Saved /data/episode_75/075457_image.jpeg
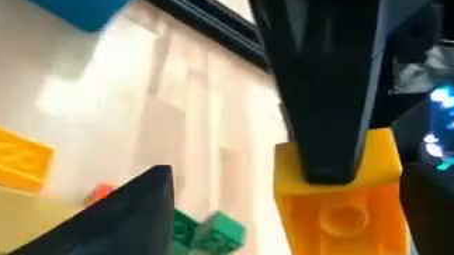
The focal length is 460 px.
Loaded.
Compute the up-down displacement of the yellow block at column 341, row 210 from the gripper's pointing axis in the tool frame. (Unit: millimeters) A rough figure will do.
7 mm down
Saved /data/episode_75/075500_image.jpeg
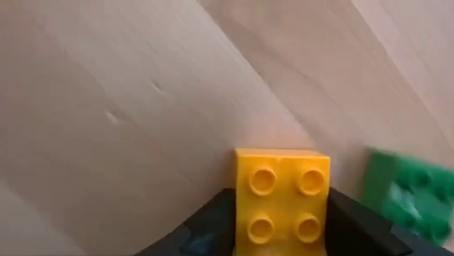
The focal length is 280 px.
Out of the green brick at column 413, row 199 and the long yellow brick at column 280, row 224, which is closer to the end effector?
the long yellow brick
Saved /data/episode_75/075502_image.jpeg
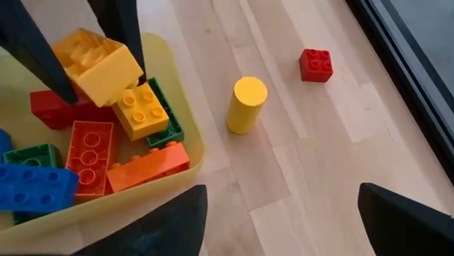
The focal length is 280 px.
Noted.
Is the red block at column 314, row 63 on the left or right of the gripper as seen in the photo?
right
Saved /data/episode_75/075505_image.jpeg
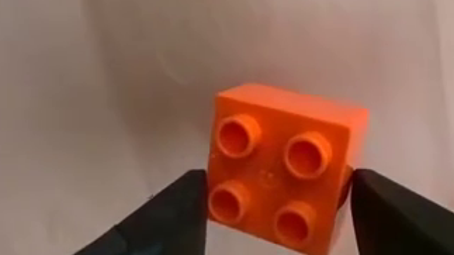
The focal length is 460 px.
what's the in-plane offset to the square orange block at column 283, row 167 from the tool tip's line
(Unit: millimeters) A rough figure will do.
2 mm left, 11 mm up
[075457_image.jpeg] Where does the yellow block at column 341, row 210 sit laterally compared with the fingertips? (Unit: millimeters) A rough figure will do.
14 mm right
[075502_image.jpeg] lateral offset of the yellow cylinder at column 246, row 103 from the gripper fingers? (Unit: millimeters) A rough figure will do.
18 mm left
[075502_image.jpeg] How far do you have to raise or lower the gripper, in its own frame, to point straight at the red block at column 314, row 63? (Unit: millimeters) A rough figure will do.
42 mm up
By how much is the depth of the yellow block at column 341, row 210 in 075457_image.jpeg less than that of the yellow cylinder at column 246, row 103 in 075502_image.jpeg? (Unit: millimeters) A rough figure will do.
120 mm
